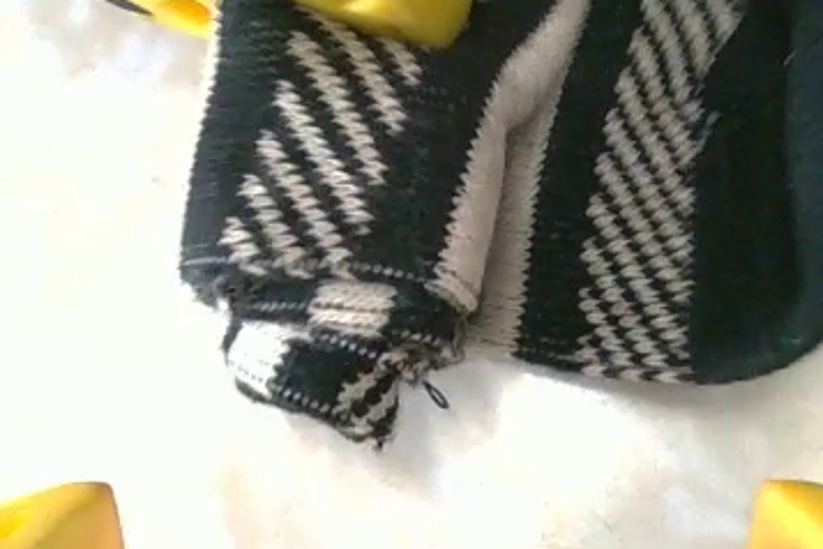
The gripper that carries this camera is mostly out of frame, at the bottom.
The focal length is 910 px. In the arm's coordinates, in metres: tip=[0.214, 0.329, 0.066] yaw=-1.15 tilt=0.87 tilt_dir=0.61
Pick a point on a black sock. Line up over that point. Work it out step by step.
Black sock: at (614, 178)
Where the gripper would land: (514, 545)
Offset right in the image: about 0.020 m
Offset up in the image: about 0.058 m
Image right, in the arm's axes = (cos(yaw), sin(yaw)) = (cos(-1.15), sin(-1.15)) = (0.408, -0.913)
Image up, in the arm's axes = (-sin(yaw), cos(yaw)) = (0.913, 0.408)
Move = offset right * image right + offset up * image up = 0.020 * (0.408, -0.913) + 0.058 * (0.913, 0.408) = (0.061, 0.005) m
Goal = tip + move = (0.214, 0.329) + (0.061, 0.005) = (0.275, 0.334) m
Length of the move = sqrt(0.061^2 + 0.005^2) = 0.061 m
Lined up to begin with (within 0.02 m)? 0.061 >= 0.02, so no
